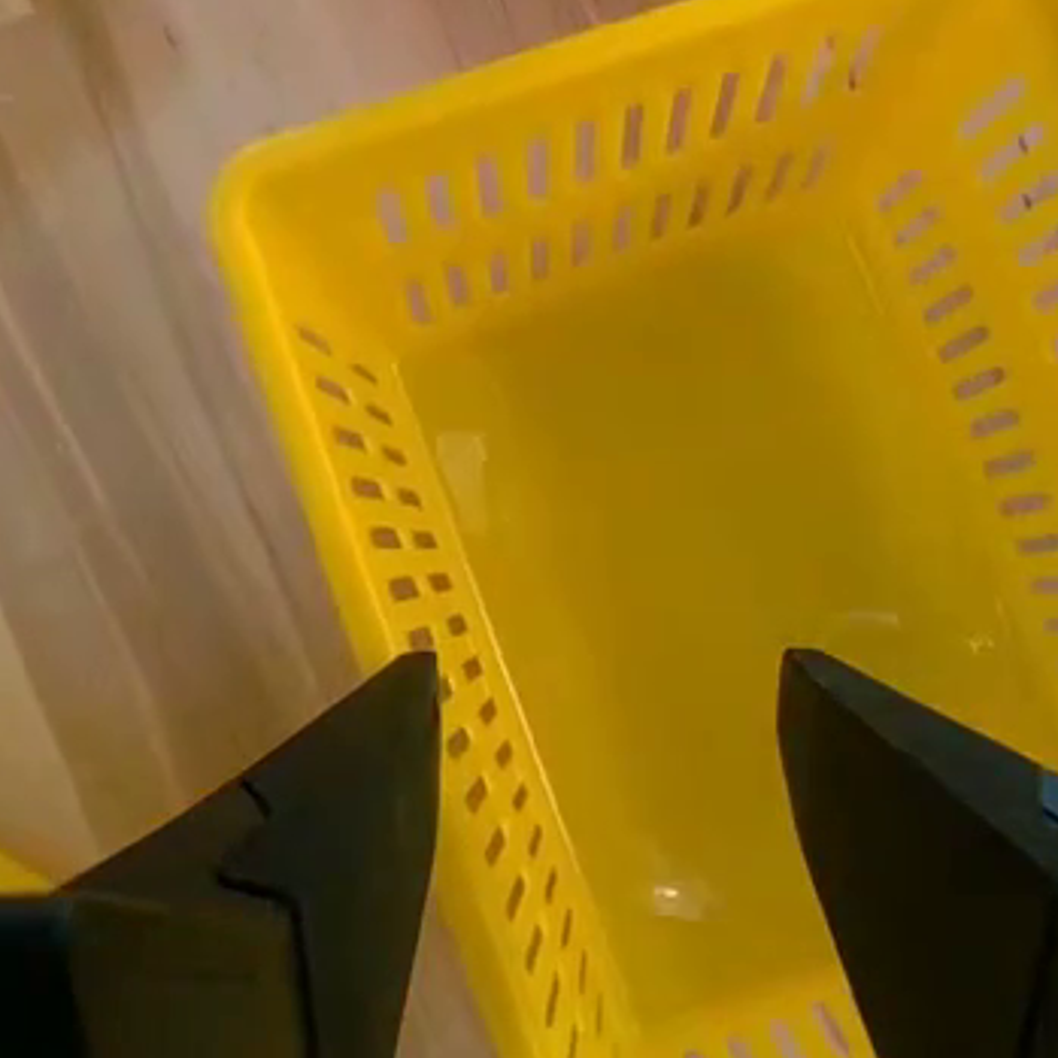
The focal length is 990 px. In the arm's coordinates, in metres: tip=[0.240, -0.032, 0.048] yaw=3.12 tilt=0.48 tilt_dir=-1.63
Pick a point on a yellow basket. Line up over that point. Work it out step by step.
Yellow basket: at (813, 495)
Where the gripper would land: (580, 674)
Offset right in the picture ≈ 0.041 m
Offset up in the picture ≈ 0.032 m
Picture right, in the arm's axes = (cos(yaw), sin(yaw)) = (cos(3.12), sin(3.12)) = (-1.000, 0.022)
Picture up, in the arm's axes = (-sin(yaw), cos(yaw)) = (-0.022, -1.000)
Move = offset right · picture right + offset up · picture up = 0.041 · (-1.000, 0.022) + 0.032 · (-0.022, -1.000) = (-0.042, -0.031) m
Goal = tip + move = (0.240, -0.032) + (-0.042, -0.031) = (0.198, -0.063) m
Distance to move = √((-0.042)² + (-0.031)²) = 0.052 m
Lined up before the move (within 0.02 m)? 0.052 ≥ 0.02, so no
